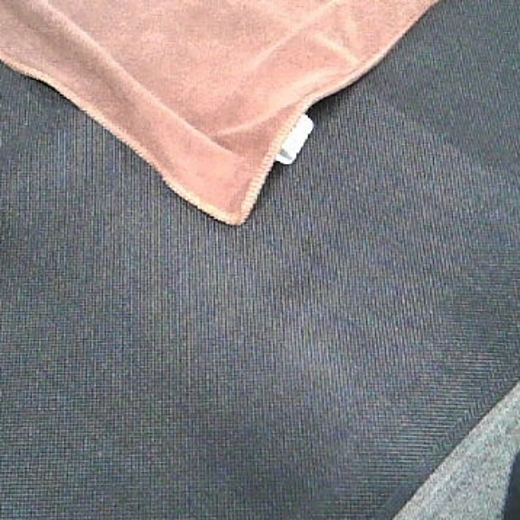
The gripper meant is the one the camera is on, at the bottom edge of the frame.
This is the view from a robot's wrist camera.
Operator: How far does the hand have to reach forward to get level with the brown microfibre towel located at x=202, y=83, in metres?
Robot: 0.345 metres
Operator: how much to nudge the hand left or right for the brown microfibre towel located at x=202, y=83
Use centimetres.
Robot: 1.9 centimetres to the left
